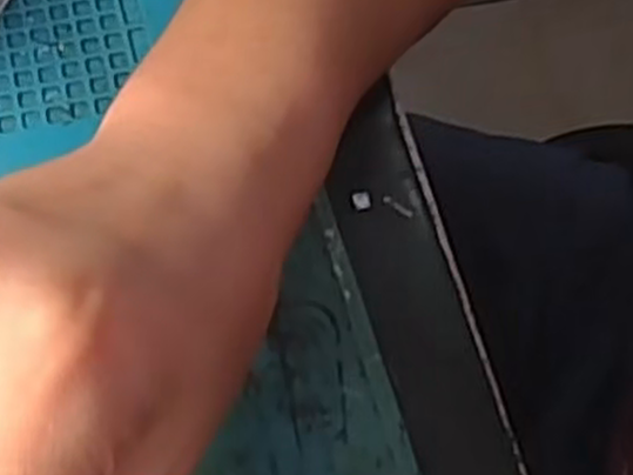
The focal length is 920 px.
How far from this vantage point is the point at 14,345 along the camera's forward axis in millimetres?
135

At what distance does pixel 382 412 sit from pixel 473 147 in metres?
0.348

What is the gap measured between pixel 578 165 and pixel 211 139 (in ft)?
1.412

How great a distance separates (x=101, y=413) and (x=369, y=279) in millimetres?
152

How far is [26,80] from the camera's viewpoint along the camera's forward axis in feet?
0.949

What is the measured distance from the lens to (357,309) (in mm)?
274

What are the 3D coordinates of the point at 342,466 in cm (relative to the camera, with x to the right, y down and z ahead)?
(0.5, 6.1, 25.5)

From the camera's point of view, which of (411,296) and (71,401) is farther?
(411,296)

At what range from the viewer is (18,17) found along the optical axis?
0.982 ft

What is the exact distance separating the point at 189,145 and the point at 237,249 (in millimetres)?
29

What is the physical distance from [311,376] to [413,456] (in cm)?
3.3

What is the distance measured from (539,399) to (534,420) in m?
0.011

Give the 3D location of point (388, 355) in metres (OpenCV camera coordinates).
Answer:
(0.018, 0.033, 0.271)

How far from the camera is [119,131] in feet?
0.679

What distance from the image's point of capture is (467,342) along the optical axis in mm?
281

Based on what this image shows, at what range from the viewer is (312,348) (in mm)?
267

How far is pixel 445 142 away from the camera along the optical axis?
1.924ft

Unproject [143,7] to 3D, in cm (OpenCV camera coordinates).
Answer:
(-5.8, -7.8, 30.8)

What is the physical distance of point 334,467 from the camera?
255mm
